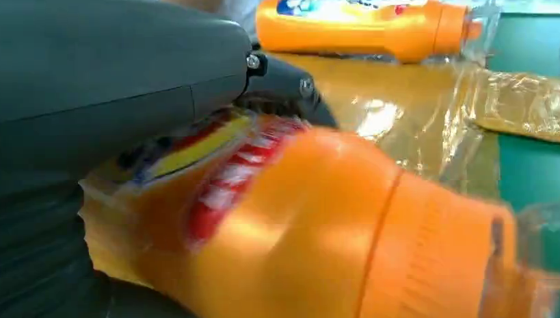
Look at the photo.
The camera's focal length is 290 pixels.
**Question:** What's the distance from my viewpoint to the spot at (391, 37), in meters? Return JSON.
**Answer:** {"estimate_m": 0.302}

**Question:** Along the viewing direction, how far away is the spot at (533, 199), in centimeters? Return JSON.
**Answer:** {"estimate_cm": 17.0}

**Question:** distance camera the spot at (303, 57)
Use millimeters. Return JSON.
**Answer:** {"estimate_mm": 363}

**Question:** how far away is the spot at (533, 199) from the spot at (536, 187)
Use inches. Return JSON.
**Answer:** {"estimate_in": 0.5}

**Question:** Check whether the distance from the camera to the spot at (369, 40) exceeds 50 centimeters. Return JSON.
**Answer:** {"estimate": false}

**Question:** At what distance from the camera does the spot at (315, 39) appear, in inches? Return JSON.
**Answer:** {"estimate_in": 13.4}

